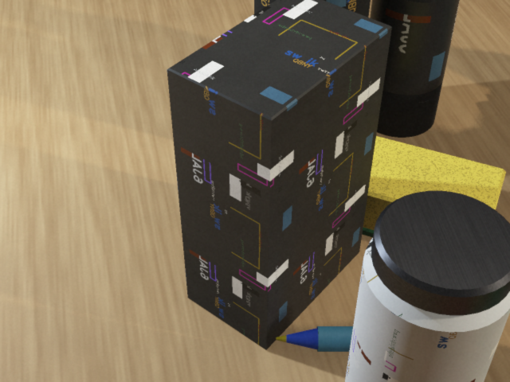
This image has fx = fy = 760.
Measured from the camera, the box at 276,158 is 34.2 cm away.
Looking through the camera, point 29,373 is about 42.6 cm away.
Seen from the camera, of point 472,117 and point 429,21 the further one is point 472,117.
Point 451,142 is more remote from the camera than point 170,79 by 22.3 cm.
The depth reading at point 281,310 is 42.9 cm.
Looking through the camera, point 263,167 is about 34.4 cm away.
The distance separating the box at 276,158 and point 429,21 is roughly 22.6 cm.
